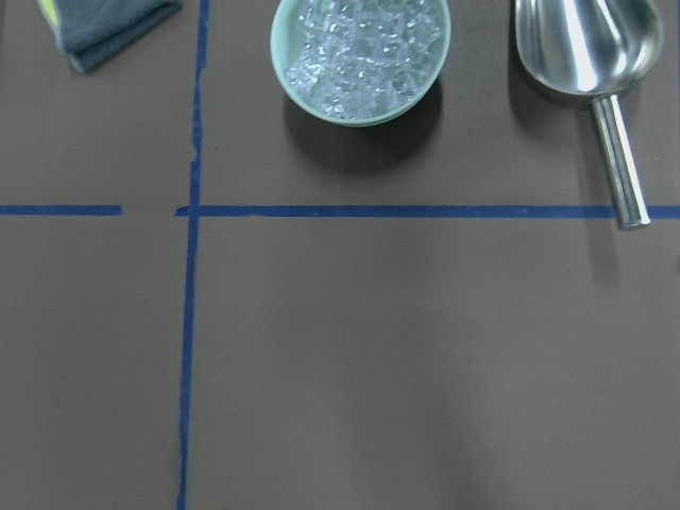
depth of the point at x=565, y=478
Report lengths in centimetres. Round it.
37 cm
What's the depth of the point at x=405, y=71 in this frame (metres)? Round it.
0.38 m
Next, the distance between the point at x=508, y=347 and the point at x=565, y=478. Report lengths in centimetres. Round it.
11 cm
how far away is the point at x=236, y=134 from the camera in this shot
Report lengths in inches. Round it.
17 in
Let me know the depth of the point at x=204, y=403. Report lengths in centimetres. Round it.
43 cm
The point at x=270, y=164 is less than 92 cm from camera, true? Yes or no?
yes
